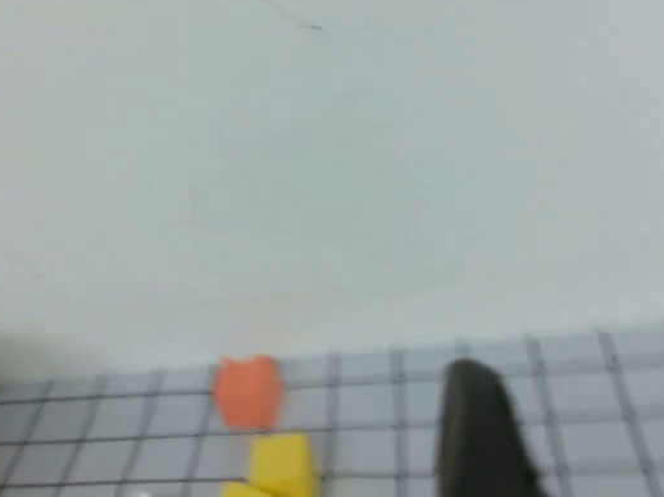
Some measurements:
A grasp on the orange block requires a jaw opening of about five centimetres.
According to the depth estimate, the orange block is fifty-seven centimetres from the camera.
